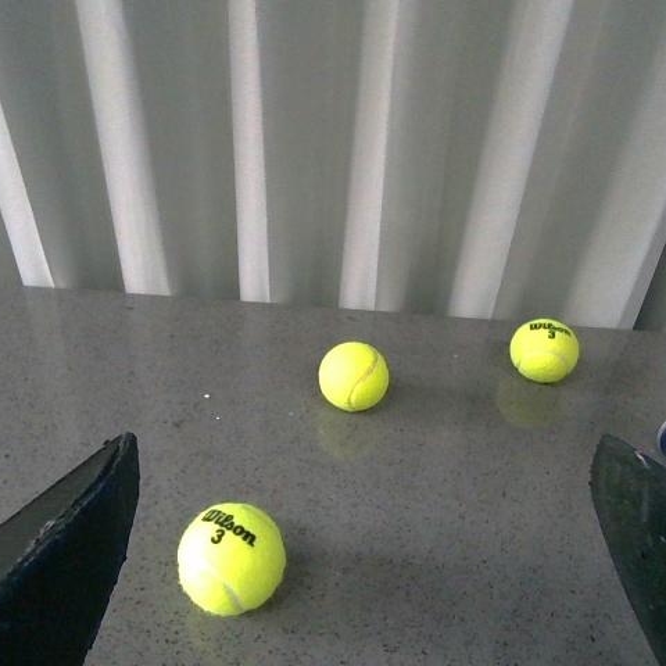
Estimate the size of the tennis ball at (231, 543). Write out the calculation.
True size ≈ 6.5 cm
Endpoints: (231, 504), (231, 615)
Apparent size = 615 - 504 = 111 px
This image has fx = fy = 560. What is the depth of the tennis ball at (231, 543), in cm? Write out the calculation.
Depth = focal length × true size / apparent size = 560 × 6.5 / 111 = 32.8 cm
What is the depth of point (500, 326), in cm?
70.6
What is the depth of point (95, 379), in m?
0.565
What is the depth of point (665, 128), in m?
0.577
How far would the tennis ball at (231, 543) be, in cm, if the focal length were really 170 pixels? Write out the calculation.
Depth = focal length × true size / apparent size = 170 × 6.5 / 111 = 10.0 cm
